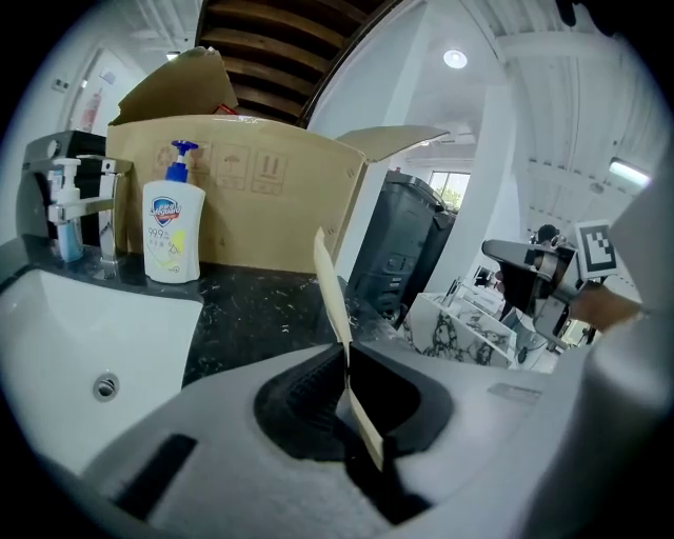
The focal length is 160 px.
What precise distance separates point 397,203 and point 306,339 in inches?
32.11

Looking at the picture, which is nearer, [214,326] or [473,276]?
[214,326]

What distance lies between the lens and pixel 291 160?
22.1 centimetres

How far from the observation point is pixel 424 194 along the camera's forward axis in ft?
2.616

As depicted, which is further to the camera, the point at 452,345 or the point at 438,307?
the point at 438,307

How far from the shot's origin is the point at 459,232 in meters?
0.956

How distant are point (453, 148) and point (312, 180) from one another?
667.0cm

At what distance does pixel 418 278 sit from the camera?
4.255ft

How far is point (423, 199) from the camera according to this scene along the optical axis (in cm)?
84.4

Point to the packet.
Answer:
[333, 291]

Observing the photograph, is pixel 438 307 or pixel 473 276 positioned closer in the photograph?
pixel 438 307

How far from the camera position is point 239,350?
143 mm

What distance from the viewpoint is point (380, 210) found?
32.27 inches

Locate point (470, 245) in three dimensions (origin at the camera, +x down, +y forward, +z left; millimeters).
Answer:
(-147, 887, -859)

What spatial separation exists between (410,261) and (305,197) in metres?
0.917

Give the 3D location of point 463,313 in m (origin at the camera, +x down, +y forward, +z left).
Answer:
(0.269, 0.783, -0.721)

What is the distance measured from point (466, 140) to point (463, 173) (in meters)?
1.151

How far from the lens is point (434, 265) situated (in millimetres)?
1259
